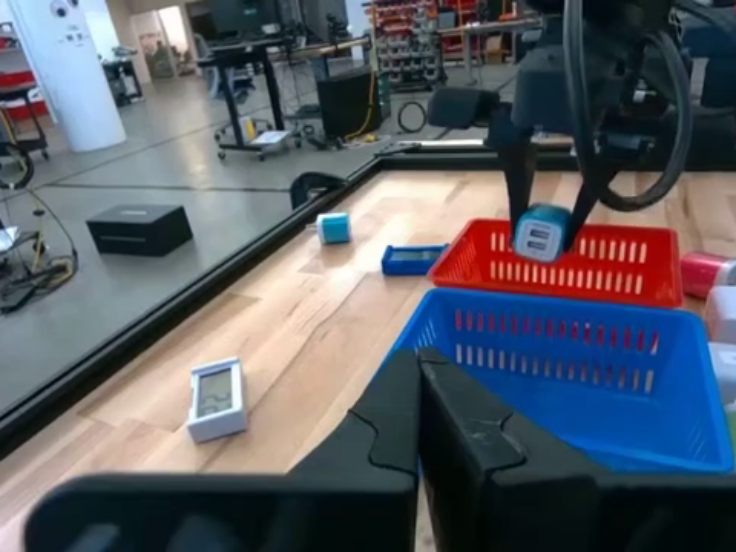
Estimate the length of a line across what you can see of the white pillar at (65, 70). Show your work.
Physical size ≈ 61.7 cm
Edges: (39, 80), (97, 60)
Apparent size = √((97 - 39)² + (80 - 60)²) = 61 px
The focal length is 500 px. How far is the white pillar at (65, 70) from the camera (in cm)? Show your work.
Depth = focal length × physical size / apparent size = 500 × 61.7 / 61 = 505.7 cm
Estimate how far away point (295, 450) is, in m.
0.294
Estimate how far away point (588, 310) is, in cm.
28.6
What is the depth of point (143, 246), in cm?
293.5
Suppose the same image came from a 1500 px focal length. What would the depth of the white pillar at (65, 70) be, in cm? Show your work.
Depth = focal length × physical size / apparent size = 1500 × 61.7 / 61 = 1517.2 cm
